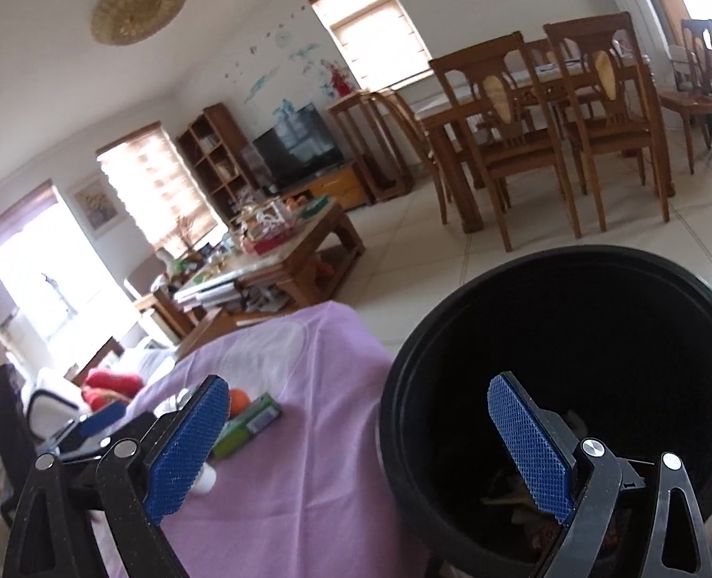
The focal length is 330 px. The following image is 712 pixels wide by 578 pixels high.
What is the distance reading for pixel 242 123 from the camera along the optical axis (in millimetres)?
3731

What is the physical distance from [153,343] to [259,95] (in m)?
3.120

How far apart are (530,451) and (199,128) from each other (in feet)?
15.363

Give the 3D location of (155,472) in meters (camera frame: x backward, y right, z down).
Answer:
(-0.061, -0.049, 0.045)

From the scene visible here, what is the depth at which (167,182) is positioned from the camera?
369.4 centimetres

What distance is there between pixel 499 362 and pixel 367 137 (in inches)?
130.28

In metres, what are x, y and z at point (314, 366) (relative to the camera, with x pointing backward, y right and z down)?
(-0.319, -0.040, 0.076)

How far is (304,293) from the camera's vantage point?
6.240ft

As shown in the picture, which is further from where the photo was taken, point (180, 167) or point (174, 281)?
point (180, 167)

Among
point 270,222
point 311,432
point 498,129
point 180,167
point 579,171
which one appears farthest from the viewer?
point 180,167

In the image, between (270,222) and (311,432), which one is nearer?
(311,432)

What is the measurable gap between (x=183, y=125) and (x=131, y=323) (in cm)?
295.3

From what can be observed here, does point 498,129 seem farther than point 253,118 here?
No

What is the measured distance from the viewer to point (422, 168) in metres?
3.288

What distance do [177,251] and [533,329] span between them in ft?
13.594

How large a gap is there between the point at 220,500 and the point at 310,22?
396.9cm

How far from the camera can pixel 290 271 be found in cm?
182.4

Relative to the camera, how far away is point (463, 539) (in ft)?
0.410

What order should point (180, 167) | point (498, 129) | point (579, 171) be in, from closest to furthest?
point (498, 129)
point (579, 171)
point (180, 167)

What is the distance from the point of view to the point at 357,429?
232 millimetres

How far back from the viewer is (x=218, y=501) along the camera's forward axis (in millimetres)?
232

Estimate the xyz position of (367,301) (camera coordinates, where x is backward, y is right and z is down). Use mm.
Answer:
(-1891, 64, 73)

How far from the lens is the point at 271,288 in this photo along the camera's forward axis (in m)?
2.186
